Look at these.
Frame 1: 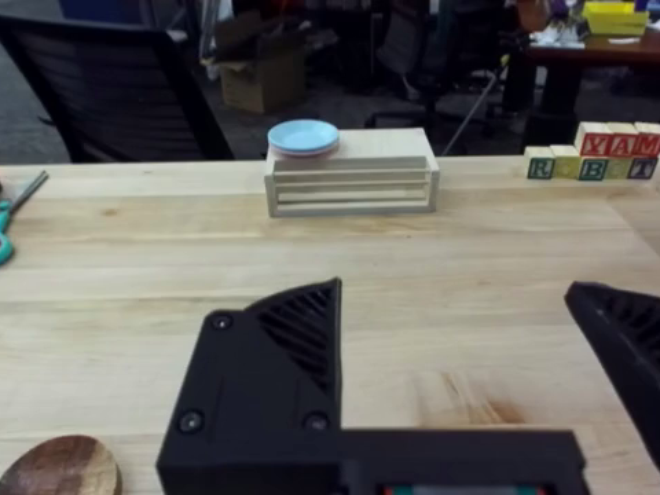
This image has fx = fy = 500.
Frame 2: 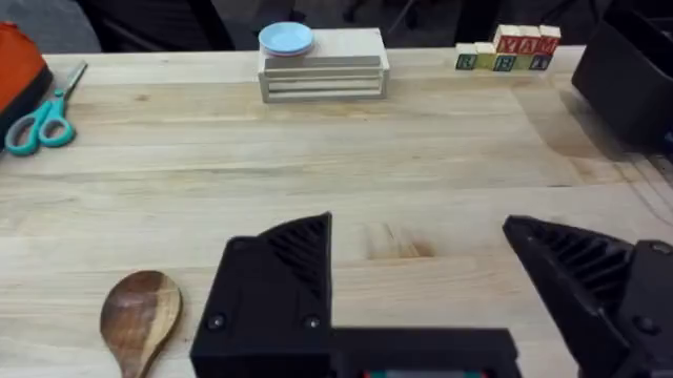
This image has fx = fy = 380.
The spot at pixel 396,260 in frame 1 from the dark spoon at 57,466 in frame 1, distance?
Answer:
The spot at pixel 396,260 in frame 1 and the dark spoon at 57,466 in frame 1 are 314 mm apart.
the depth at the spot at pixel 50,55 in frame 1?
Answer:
By my estimate, the spot at pixel 50,55 in frame 1 is 916 mm from the camera.
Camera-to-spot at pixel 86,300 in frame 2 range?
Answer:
The spot at pixel 86,300 in frame 2 is at a depth of 376 mm.
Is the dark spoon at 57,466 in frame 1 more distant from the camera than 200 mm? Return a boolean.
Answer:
True
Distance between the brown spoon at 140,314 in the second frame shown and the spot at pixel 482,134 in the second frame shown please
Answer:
distance from the brown spoon at 140,314 in the second frame shown to the spot at pixel 482,134 in the second frame shown is roughly 466 mm
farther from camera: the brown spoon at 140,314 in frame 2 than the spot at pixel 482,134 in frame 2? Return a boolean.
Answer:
False
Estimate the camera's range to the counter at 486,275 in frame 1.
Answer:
The z-distance from the camera to the counter at 486,275 in frame 1 is 461 mm.
